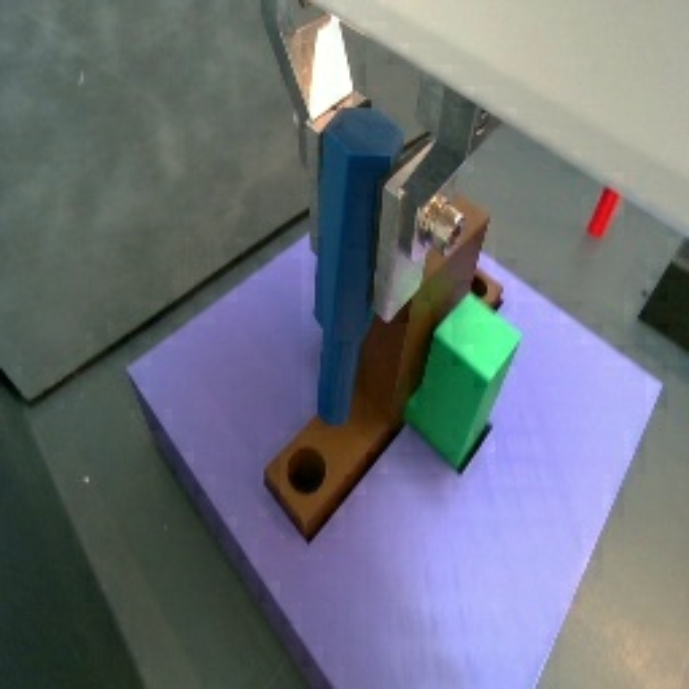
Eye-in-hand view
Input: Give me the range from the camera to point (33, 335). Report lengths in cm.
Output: around 28.9 centimetres
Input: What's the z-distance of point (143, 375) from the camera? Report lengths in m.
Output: around 0.242 metres
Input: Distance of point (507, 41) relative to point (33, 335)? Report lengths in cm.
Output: around 32.7 centimetres
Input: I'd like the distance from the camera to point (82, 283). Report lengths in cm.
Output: around 30.5 centimetres
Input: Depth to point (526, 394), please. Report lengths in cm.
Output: around 24.8 centimetres
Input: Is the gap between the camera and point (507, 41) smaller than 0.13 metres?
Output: yes
